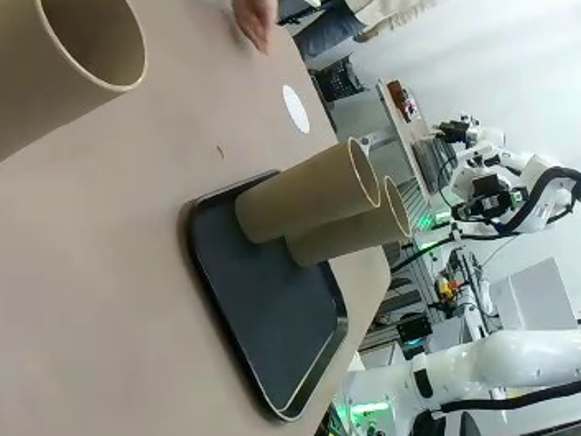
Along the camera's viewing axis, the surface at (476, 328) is 261.2 cm out.
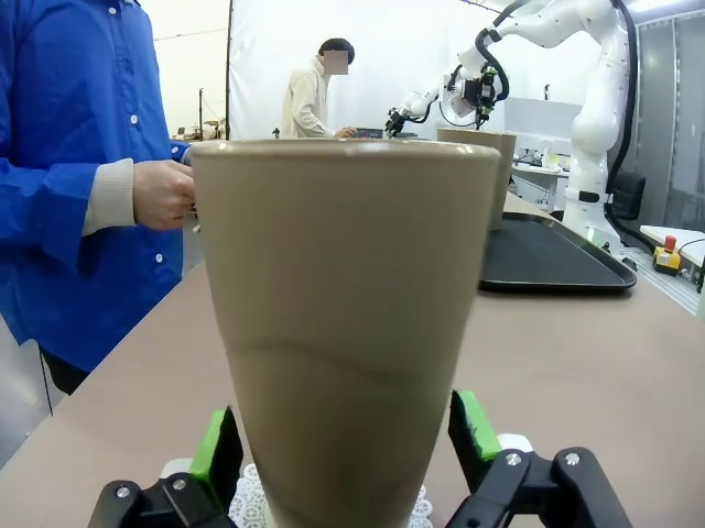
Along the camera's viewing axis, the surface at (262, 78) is 277.8 cm out.
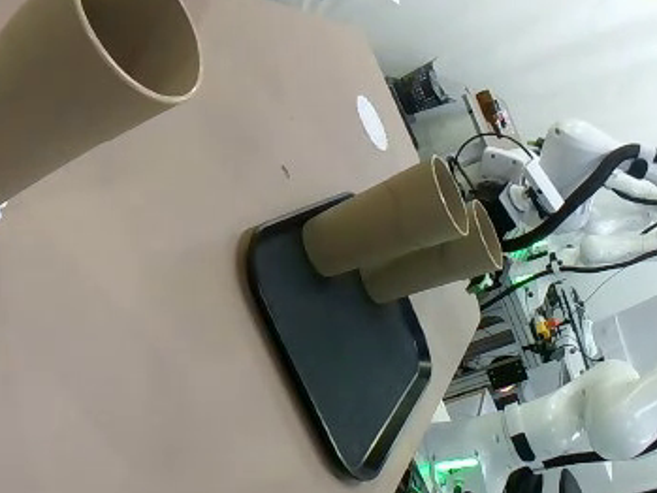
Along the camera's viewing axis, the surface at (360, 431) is 66.5 cm out.
